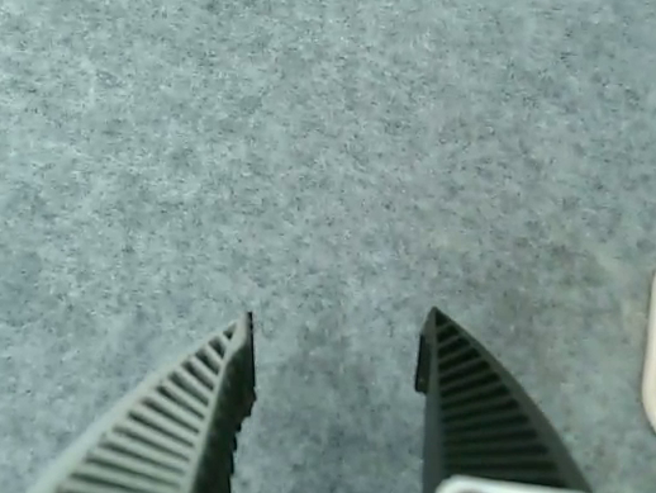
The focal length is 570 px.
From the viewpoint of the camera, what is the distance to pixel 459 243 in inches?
7.77

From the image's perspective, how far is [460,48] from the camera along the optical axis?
0.739 ft

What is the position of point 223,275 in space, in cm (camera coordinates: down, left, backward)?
(0.9, 3.4, -18.4)

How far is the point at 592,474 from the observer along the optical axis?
0.172 meters

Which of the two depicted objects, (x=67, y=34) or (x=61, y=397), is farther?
(x=67, y=34)

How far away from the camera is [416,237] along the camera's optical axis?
0.196 meters

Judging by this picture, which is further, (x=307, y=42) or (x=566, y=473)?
(x=307, y=42)

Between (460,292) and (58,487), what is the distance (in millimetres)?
140

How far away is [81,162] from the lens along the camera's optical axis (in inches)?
7.55

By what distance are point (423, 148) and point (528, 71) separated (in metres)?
0.055

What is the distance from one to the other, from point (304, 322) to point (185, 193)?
0.195ft

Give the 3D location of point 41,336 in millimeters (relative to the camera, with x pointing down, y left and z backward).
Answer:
(27, 87, -171)

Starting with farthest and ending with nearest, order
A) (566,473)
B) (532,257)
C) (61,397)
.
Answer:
1. (532,257)
2. (61,397)
3. (566,473)

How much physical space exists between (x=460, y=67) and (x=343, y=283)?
99 mm

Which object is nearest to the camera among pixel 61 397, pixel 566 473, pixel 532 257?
pixel 566 473

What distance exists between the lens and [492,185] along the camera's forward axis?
20.7 centimetres

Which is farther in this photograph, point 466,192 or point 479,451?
point 466,192

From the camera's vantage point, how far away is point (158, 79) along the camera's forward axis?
20.5cm

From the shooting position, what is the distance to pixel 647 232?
207 millimetres

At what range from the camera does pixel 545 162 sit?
21.2 centimetres

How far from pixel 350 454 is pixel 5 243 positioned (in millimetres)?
126

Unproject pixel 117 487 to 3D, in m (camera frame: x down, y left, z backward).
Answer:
(0.034, 0.030, -0.081)

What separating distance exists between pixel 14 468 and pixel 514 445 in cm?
14.0
